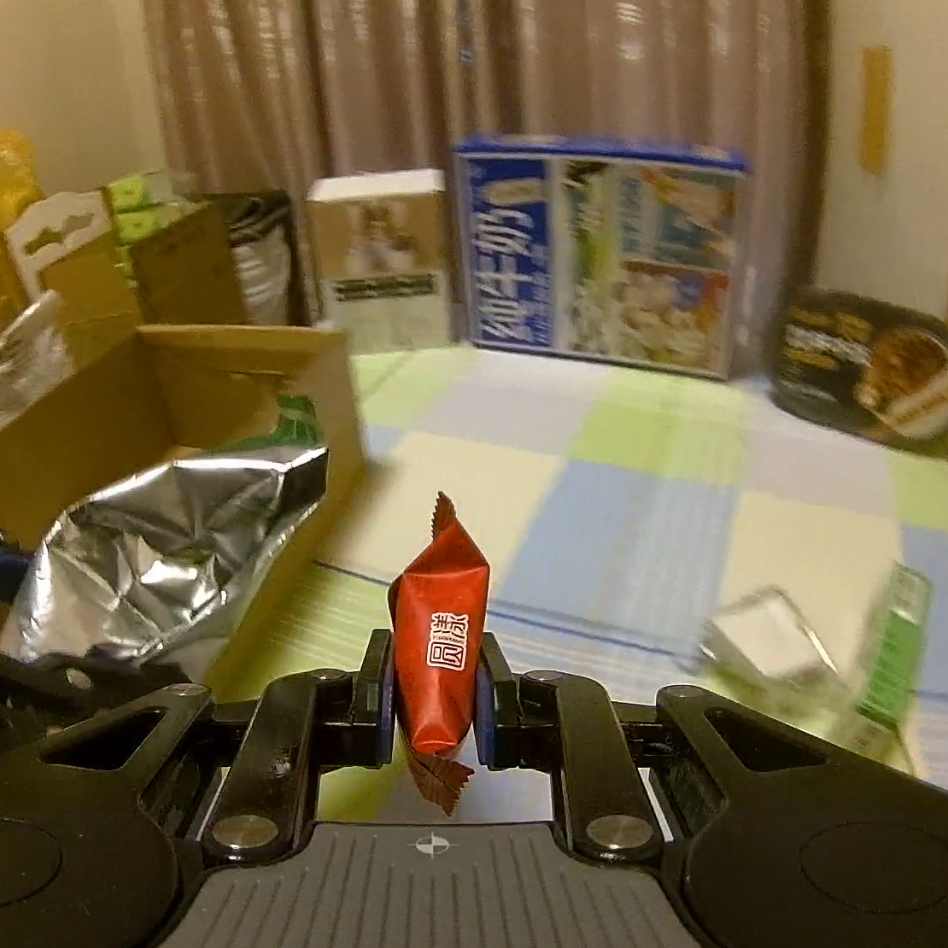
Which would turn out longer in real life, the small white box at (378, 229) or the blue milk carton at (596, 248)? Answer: blue milk carton
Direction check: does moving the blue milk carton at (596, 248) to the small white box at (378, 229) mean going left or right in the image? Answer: left
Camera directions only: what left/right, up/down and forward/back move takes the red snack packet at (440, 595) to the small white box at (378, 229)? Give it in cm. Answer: left: 5.4, up: 28.9, forward: 48.7
